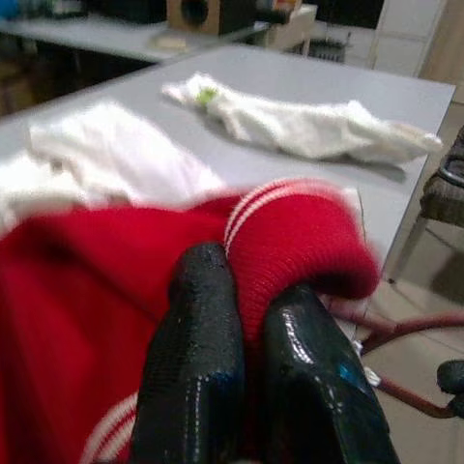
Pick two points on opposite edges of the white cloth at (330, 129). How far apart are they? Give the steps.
Actual size ≈ 47.7 cm
Edges: (180, 103), (440, 149)
Apparent size = sqrt((440 - 180)^2 + (149 - 103)^2) = 264 px
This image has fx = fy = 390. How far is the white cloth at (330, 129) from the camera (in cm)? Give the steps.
Distance from the camera = focal length * actual size / apparent size = 390 * 47.7 / 264 = 70.5 cm
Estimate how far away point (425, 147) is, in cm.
59.9
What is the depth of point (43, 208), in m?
0.32
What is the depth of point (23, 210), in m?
0.31
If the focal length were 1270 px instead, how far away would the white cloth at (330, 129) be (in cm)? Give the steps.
Distance from the camera = focal length * actual size / apparent size = 1270 * 47.7 / 264 = 229.5 cm
